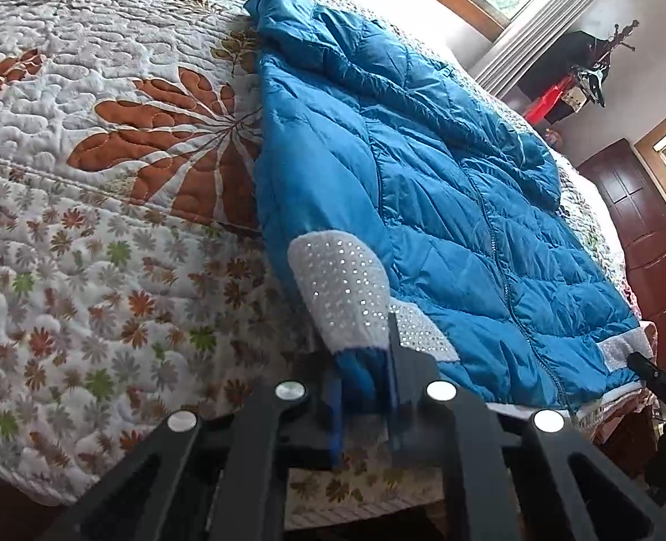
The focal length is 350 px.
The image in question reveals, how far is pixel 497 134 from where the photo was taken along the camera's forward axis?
0.37 m

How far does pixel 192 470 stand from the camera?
0.06 metres

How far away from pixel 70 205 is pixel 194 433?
15.7 cm

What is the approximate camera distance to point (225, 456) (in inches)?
2.79

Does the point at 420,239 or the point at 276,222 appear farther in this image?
the point at 420,239

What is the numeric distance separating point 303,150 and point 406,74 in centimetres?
23.9

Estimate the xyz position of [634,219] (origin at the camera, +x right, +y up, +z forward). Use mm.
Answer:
(2086, 308, 1742)

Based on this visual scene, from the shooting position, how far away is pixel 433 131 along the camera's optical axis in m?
0.32

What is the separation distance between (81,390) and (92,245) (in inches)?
2.88

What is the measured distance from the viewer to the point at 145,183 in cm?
18.1

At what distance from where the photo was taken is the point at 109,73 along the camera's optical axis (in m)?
0.20

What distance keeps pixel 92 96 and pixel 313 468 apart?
261mm

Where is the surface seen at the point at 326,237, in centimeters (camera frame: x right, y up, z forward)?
(-0.2, 1.1, 11.6)

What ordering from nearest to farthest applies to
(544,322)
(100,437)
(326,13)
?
(100,437) → (544,322) → (326,13)

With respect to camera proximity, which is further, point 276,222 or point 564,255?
point 564,255

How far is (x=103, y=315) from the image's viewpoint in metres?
0.14

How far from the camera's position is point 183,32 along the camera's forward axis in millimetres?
261

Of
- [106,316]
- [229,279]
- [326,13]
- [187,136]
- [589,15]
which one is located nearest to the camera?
[106,316]

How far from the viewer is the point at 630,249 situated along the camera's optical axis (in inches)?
68.31

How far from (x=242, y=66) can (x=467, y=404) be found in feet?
1.06

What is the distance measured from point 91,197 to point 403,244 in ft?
0.62

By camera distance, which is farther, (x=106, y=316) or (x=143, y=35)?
(x=143, y=35)

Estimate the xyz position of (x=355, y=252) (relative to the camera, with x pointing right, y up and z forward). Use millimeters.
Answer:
(7, 6, 115)
